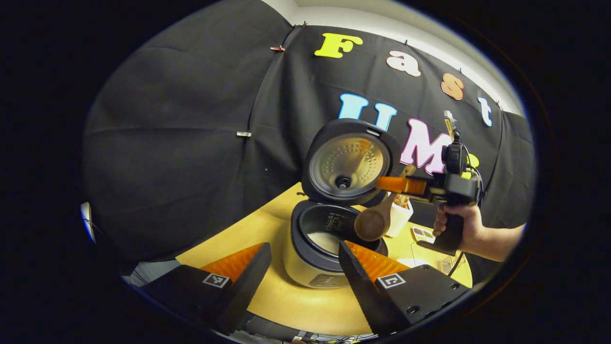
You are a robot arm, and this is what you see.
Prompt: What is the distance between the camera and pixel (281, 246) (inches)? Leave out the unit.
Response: 15.7

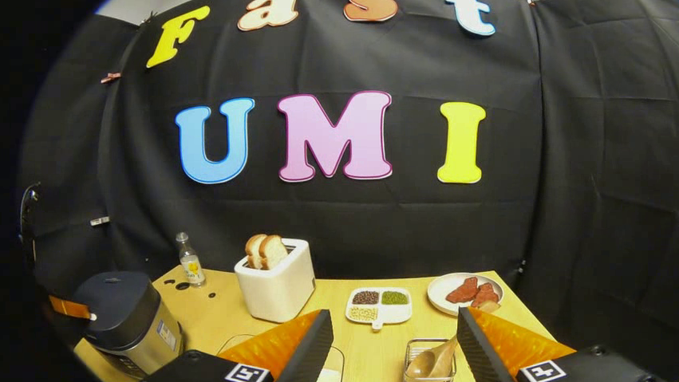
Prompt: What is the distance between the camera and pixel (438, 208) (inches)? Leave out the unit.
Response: 32.6

